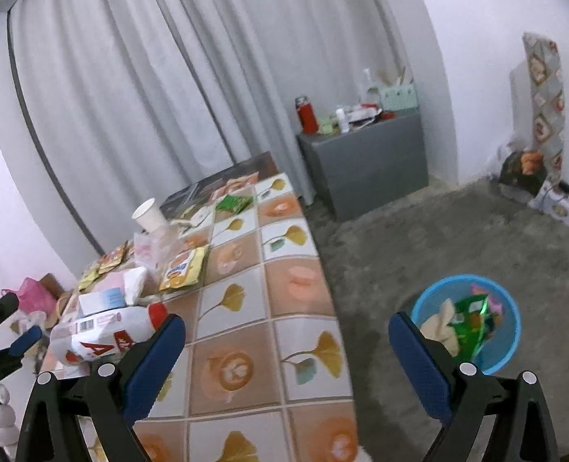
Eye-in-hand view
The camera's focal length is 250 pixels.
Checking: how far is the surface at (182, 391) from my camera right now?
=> approx. 205 mm
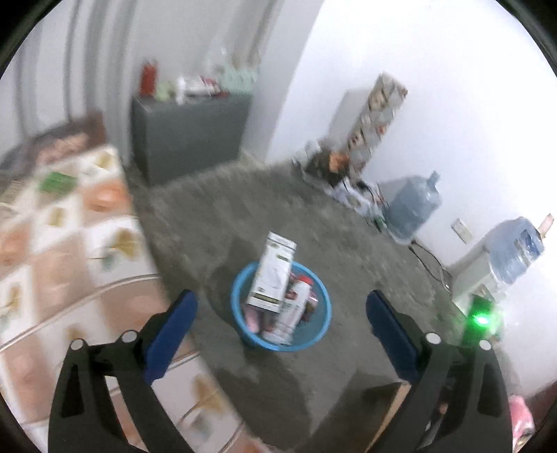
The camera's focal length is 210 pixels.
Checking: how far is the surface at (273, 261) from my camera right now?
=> approx. 510 mm
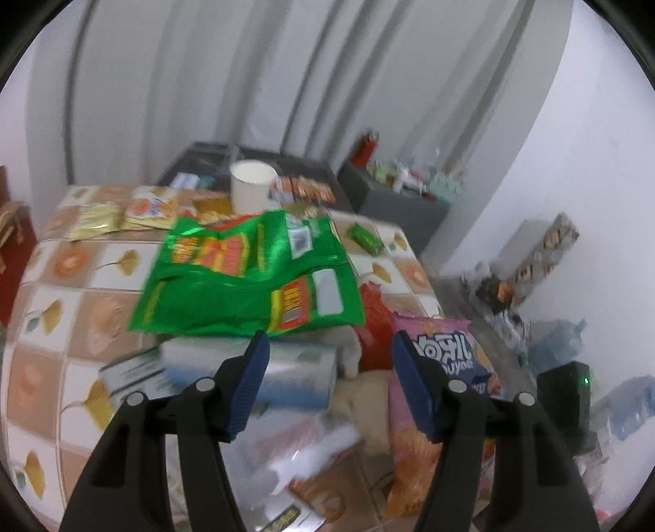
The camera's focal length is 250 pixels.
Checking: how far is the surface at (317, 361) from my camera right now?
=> approx. 157 mm
